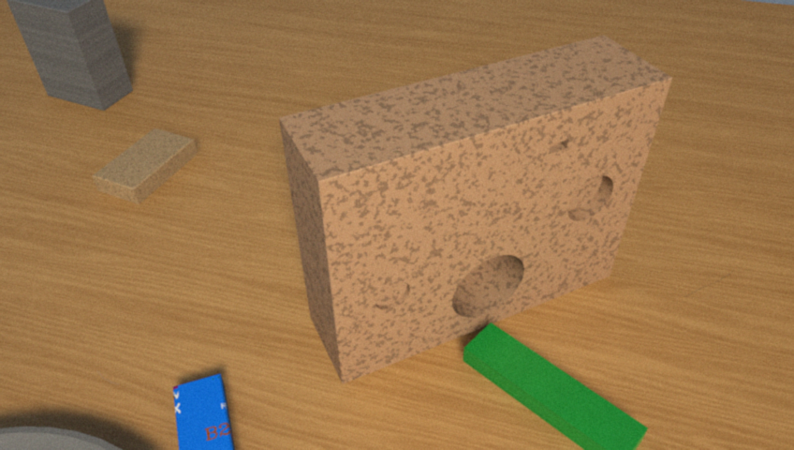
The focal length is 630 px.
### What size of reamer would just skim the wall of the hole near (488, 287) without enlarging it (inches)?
Approximately 1.8 inches.

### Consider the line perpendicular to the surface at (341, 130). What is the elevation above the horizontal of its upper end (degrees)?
Approximately 90 degrees.

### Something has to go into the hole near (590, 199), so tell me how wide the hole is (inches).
Approximately 1.2 inches.

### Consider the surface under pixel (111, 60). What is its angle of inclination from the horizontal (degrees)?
Approximately 90 degrees.

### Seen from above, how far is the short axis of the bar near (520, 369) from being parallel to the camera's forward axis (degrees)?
Approximately 44 degrees.

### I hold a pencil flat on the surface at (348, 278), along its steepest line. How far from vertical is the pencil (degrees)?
Approximately 0 degrees.

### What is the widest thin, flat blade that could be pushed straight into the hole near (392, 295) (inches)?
Approximately 0.8 inches.

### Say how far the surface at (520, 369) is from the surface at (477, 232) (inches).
Approximately 3.1 inches.

